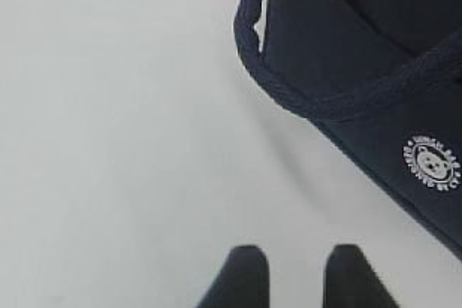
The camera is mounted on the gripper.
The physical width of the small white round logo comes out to 34 mm.
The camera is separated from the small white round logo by 380 mm.
